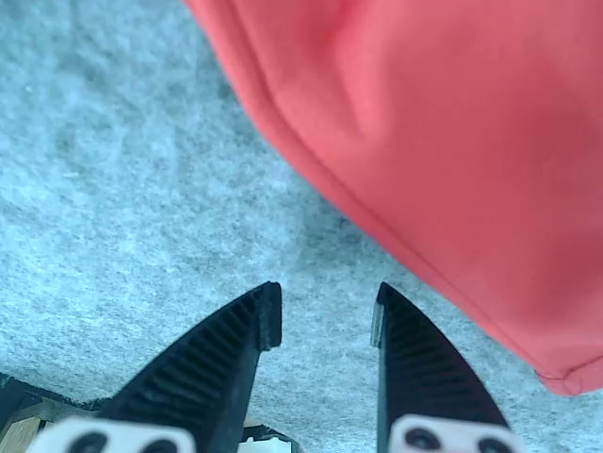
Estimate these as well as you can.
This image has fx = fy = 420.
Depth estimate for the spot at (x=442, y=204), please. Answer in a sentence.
The distance from the camera to the spot at (x=442, y=204) is 4.2in.

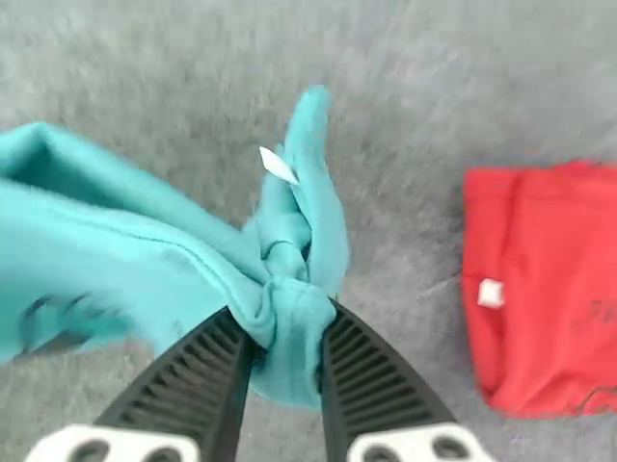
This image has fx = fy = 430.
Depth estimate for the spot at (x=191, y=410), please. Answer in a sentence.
The distance from the camera to the spot at (x=191, y=410) is 3.3in.

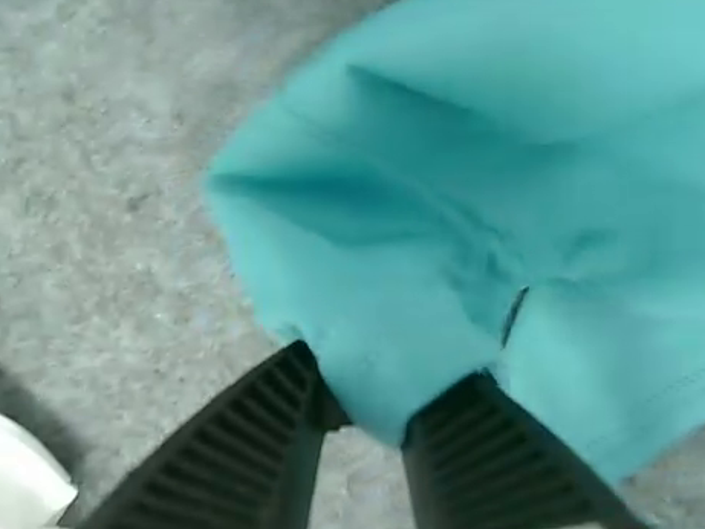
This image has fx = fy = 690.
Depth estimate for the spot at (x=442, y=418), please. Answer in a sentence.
The distance from the camera to the spot at (x=442, y=418) is 4.2in.

